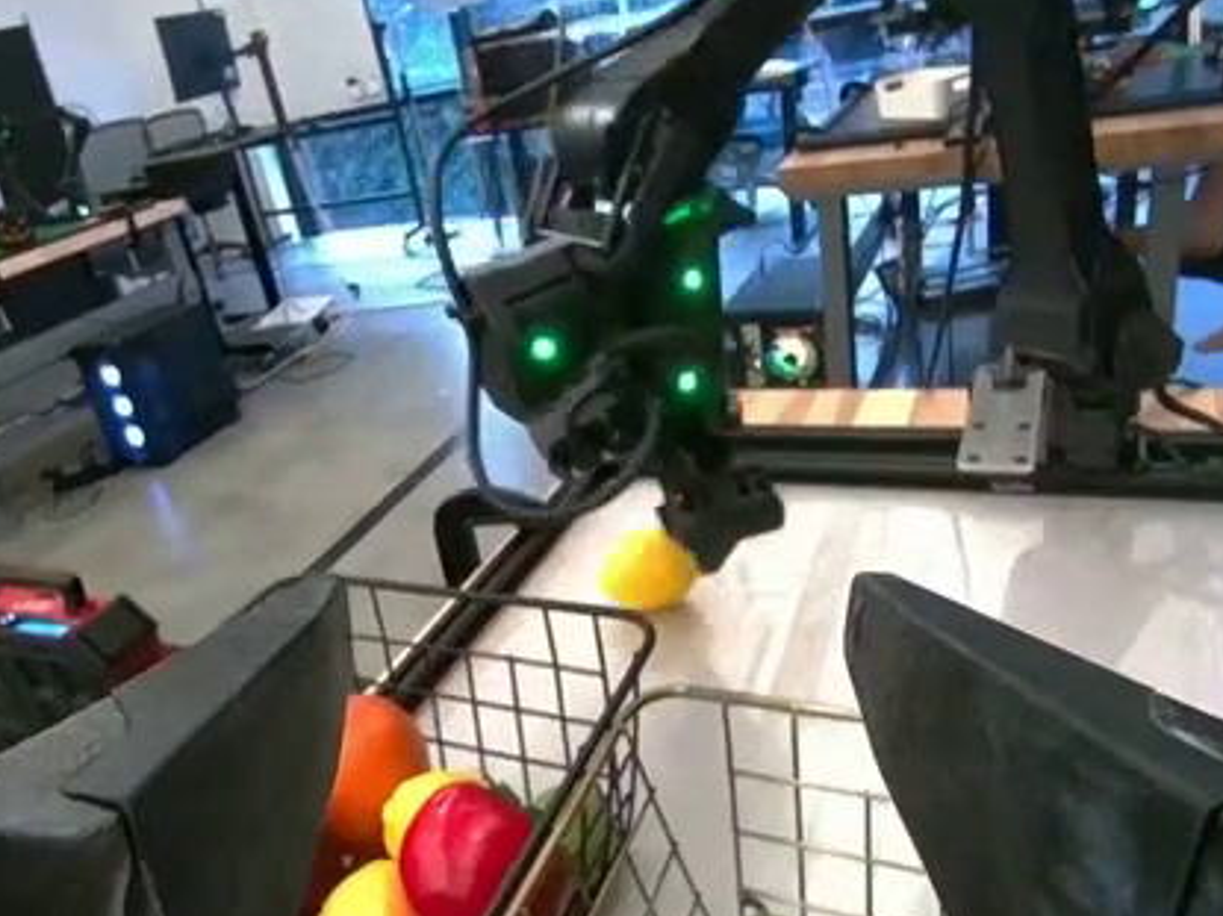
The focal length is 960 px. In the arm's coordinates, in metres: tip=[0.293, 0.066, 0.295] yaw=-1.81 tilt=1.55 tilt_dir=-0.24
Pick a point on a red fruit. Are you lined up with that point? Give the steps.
Red fruit: pixel (472, 829)
Where the gripper would land if it went straight down: below the picture
Gap right in the picture ≈ -0.063 m
Gap up in the picture ≈ 0.208 m
Picture right, in the arm's axes = (cos(yaw), sin(yaw)) = (cos(-1.81), sin(-1.81)) = (-0.237, -0.972)
Picture up, in the arm's axes = (-sin(yaw), cos(yaw)) = (0.972, -0.237)
Move = gap right * picture right + gap up * picture up = -0.063 * (-0.237, -0.972) + 0.208 * (0.972, -0.237) = (0.217, 0.012) m
Goal = tip + move = (0.293, 0.066) + (0.217, 0.012) = (0.510, 0.078) m
Length of the move = sqrt(0.217^2 + 0.012^2) = 0.217 m
Lined up (within 0.02 m)? 0.217 >= 0.02, so no
